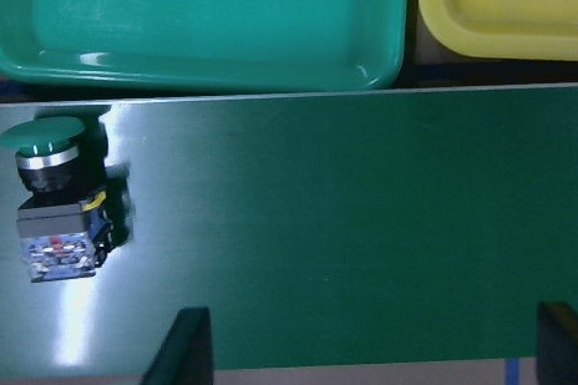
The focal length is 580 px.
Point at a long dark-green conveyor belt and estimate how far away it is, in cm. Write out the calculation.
Pixel: (379, 226)
Opposite edges: (320, 95), (329, 364)
Span in the image = √((329 - 320)² + (364 - 95)²) = 269 px
True span ≈ 14.6 cm
Depth = focal length · true span / span in the image = 580 · 14.6 / 269 = 31.5 cm
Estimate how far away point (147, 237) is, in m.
0.31
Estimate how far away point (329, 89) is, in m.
0.35
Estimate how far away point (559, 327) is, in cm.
13.2
